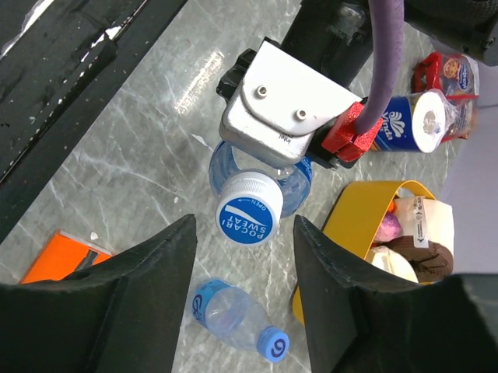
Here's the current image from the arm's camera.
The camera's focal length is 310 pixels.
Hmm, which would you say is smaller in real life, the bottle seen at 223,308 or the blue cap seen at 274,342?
The blue cap
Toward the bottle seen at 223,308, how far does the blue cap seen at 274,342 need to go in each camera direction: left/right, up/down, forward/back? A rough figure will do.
58 mm to the left, then 12 mm up, then 55 mm forward
